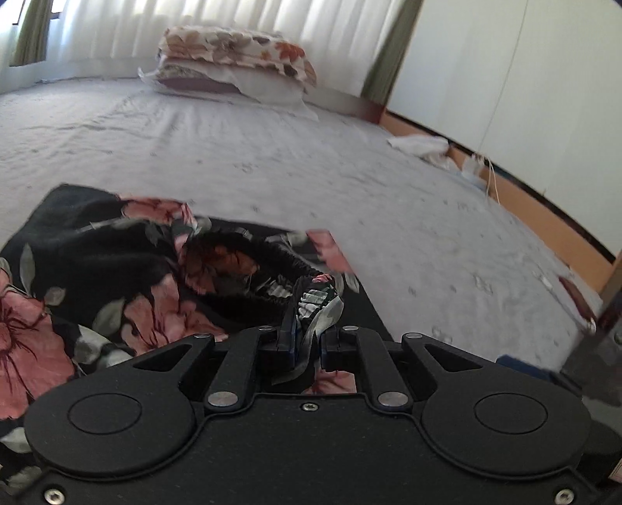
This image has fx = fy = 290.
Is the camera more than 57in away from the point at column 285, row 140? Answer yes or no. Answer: No
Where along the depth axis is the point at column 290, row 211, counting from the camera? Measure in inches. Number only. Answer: 15.3
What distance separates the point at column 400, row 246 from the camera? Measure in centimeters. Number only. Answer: 40.4
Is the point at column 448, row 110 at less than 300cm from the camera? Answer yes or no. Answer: Yes
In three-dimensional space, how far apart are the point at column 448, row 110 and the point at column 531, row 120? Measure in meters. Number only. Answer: 0.459
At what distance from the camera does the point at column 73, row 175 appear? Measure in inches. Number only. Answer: 11.7
